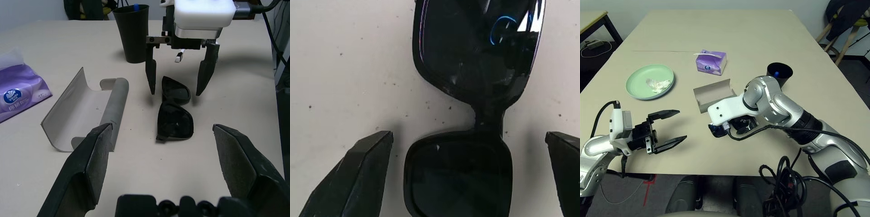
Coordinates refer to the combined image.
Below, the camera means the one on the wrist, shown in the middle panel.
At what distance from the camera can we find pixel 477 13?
12.0cm

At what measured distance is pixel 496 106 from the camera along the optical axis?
12.5 cm

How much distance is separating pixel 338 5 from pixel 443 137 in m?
0.07

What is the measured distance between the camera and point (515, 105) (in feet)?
0.47

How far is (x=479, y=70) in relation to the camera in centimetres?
12.4

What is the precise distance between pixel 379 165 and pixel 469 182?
4.6 centimetres

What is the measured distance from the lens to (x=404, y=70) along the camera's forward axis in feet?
0.43

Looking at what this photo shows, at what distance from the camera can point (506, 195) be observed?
13.1 cm

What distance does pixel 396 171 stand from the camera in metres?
0.15

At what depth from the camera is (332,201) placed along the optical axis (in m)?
0.08

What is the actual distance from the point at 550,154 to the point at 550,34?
54 mm

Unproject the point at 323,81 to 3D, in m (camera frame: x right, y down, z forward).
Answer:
(-0.048, -0.011, 0.130)

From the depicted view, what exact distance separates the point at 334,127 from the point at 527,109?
0.301 ft

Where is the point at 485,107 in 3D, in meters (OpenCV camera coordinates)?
(0.022, -0.001, 0.126)

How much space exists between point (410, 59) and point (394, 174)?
0.06 m

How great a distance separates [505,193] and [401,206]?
0.177 feet

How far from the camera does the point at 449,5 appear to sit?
0.12m

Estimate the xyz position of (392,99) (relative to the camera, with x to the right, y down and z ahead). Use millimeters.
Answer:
(-19, -4, 136)
